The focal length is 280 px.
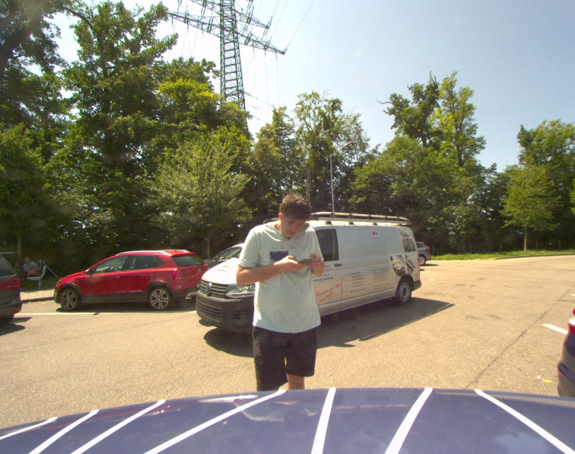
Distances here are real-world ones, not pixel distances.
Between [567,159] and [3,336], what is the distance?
52175 mm

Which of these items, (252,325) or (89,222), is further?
(89,222)

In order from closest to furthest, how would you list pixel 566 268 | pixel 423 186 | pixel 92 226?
1. pixel 566 268
2. pixel 92 226
3. pixel 423 186

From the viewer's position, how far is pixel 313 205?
90.9 ft

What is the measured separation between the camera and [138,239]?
75.0 ft

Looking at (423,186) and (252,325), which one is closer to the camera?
(252,325)

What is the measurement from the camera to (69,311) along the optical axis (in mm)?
7926

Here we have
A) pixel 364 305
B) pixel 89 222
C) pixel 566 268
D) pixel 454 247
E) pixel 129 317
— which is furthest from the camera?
pixel 454 247

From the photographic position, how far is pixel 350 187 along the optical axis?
26.8m

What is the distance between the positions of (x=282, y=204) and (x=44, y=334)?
19092 millimetres

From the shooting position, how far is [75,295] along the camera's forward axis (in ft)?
26.2

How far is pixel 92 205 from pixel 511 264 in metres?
27.6

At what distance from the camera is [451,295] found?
24.6 feet

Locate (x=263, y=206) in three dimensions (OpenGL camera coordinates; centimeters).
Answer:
(-160, 164, -2380)

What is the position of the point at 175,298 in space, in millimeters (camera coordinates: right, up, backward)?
(-2554, -1724, -7197)

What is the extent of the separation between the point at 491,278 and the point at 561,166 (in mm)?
38878

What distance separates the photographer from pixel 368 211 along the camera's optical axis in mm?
27710

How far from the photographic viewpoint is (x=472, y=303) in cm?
640

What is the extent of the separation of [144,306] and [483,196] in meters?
40.8

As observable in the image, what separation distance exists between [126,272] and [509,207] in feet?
98.5

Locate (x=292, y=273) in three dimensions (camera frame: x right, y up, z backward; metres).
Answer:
(0.06, -0.31, -1.92)

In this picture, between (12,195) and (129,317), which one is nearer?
(129,317)

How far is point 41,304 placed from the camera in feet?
32.0
